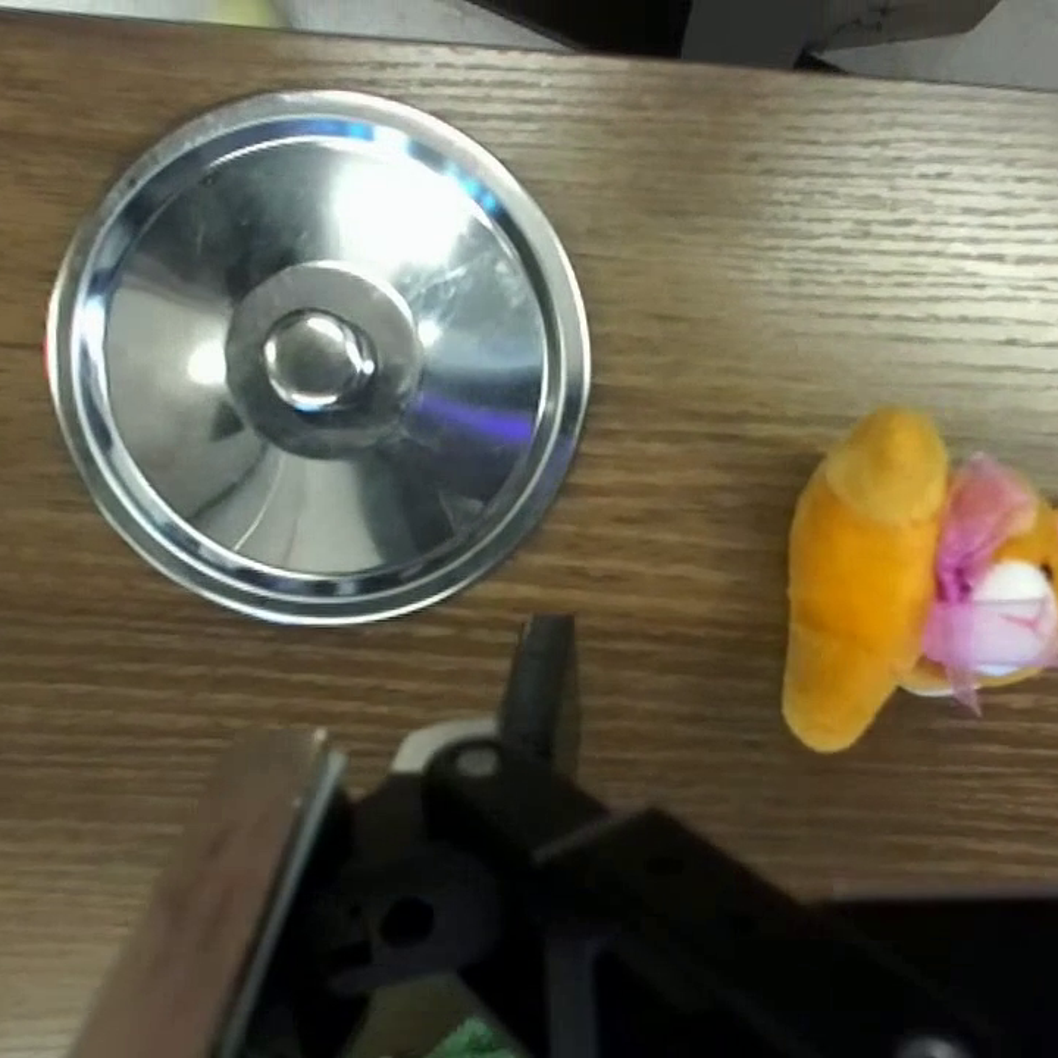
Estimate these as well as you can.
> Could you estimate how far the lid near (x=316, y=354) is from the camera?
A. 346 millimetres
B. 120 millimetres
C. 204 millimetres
C.
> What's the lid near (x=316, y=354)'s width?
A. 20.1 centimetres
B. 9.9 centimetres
B.
